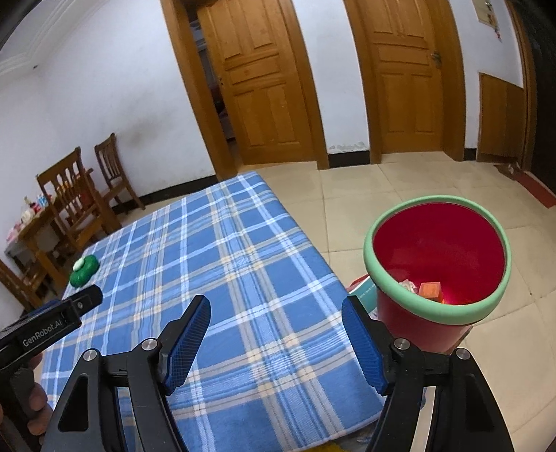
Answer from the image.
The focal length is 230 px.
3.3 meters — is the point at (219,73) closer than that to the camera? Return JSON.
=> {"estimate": true}
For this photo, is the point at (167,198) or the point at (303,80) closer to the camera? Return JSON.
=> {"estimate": "point at (303,80)"}
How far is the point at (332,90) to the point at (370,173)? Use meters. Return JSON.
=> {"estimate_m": 0.69}
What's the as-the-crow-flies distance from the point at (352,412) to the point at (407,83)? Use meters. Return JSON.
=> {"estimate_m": 2.18}
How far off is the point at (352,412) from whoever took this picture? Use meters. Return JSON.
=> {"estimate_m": 0.12}
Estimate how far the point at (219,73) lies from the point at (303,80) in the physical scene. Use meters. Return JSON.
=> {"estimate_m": 0.88}
